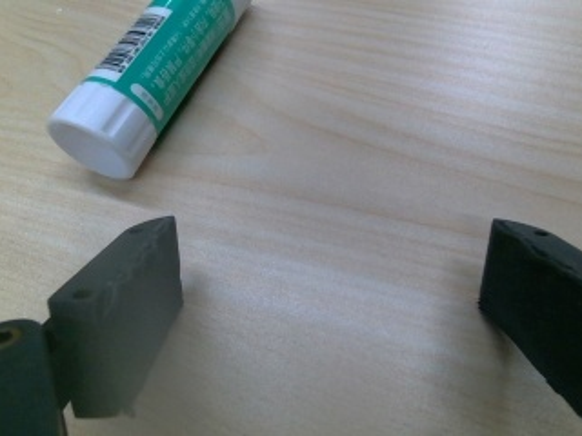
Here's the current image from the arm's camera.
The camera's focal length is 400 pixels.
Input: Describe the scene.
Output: A green and white tube with a barcode lies on a light wood-grain surface near the upper left. Two dark gripper fingers reach in from the left and right edges, with empty space between them.
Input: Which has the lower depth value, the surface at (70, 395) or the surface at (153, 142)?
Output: surface at (70, 395)
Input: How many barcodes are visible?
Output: There is one barcode visible.
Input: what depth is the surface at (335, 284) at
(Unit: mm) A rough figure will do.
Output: 109
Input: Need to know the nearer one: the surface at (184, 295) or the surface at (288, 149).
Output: surface at (184, 295)
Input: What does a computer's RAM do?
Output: Temporarily stores data in use
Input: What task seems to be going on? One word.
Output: Grasping
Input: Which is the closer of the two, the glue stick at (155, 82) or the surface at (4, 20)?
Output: glue stick at (155, 82)
